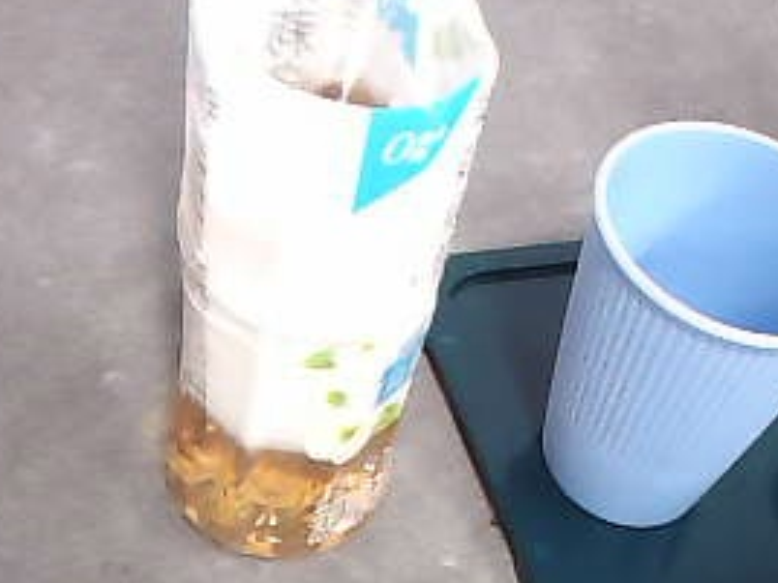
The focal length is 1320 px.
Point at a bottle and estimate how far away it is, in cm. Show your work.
Position in the image: (338, 42)
Edge pixels: (183, 162), (465, 177)
Apparent size = sqrt((465 - 183)**2 + (177 - 162)**2) = 282 px
Real size ~ 5.9 cm
Depth = focal length * real size / apparent size = 1320 * 5.9 / 282 = 27.6 cm
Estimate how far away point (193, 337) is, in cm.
31.9
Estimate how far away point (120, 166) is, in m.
0.453
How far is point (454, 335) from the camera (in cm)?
44.2
